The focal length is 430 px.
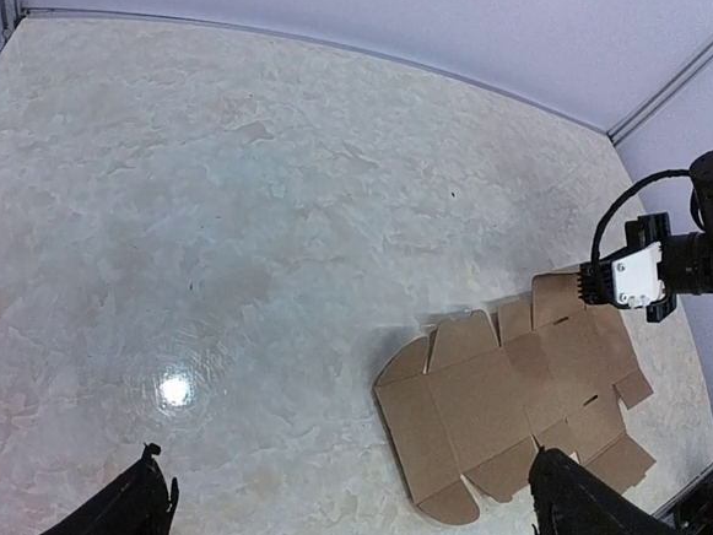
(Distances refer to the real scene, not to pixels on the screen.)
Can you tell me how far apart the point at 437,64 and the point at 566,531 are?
71.6 centimetres

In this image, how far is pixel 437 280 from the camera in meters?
0.444

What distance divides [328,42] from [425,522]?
0.617 m

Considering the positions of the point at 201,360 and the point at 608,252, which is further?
the point at 608,252

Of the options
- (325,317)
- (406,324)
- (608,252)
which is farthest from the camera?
(608,252)

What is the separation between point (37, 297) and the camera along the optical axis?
0.916 feet

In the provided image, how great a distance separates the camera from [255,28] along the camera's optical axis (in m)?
0.535

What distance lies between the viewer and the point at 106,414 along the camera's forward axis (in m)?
0.268

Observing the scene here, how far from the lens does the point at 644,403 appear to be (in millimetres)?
503

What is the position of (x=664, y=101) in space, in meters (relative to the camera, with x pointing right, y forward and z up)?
(0.690, 0.749, 0.369)

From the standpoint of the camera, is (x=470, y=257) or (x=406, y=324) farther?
(x=470, y=257)

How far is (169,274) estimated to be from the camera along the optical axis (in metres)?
0.336

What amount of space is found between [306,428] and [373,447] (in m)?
0.060

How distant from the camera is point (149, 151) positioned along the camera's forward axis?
376mm

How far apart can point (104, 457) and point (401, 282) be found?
1.006 feet

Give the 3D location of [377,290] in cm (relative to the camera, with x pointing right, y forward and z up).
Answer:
(2.0, 41.0, -2.1)

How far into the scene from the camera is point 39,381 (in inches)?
10.04

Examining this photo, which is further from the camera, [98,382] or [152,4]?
[152,4]

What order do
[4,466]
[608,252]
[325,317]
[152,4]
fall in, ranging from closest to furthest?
[4,466], [325,317], [152,4], [608,252]

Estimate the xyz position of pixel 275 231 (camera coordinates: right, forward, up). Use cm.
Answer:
(-7.5, 39.4, 3.3)

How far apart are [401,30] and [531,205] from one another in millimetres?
325

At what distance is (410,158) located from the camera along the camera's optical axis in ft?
1.679

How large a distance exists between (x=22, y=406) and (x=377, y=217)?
37.2 cm
